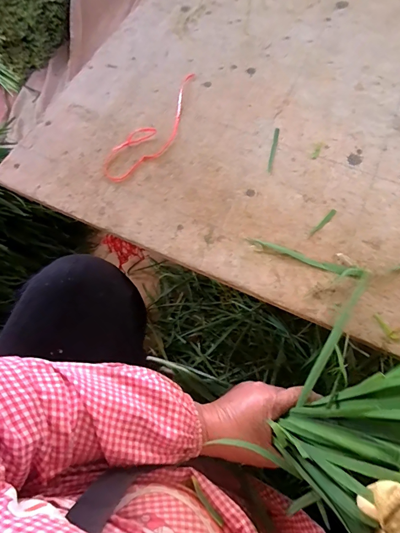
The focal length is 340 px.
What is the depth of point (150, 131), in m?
0.465
